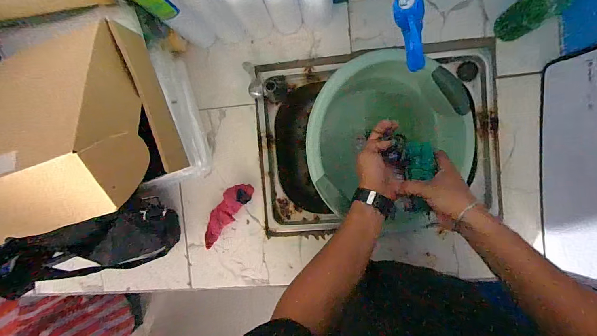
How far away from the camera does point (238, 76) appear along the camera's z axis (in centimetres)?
65.7

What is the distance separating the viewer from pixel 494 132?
2.037ft

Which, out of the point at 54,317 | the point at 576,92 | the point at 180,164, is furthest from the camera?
the point at 54,317

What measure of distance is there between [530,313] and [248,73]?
2.012ft

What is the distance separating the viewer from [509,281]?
0.419 m

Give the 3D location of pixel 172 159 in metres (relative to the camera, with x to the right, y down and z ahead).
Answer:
(-0.174, -0.011, 0.425)

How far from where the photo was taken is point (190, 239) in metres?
0.714

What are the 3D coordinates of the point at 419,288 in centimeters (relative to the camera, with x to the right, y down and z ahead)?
(18.3, 18.2, 46.7)

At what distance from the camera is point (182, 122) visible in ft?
1.938

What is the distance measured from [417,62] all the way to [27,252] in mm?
725

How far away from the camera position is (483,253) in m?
0.442

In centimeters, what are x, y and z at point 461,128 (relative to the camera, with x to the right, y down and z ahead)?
(33.9, -8.3, 64.2)

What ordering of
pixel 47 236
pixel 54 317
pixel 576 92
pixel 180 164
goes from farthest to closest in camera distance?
pixel 54 317
pixel 47 236
pixel 576 92
pixel 180 164

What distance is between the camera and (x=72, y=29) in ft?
1.874

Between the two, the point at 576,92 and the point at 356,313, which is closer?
the point at 356,313

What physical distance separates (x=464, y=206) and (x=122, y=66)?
50.2 centimetres

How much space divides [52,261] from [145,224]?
227 millimetres

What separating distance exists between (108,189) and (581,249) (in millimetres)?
718

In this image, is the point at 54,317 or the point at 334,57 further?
the point at 54,317

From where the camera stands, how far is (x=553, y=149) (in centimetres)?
57.5

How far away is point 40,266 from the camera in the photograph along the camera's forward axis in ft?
1.999

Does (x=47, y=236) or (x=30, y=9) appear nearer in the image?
(x=30, y=9)

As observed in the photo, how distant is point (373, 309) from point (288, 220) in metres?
0.283
